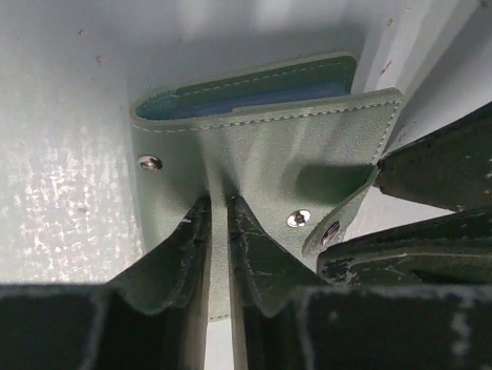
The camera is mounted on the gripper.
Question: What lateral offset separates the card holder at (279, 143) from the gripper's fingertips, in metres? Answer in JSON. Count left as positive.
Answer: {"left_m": -0.018}

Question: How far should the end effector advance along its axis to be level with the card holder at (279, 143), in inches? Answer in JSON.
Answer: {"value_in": 0.2}

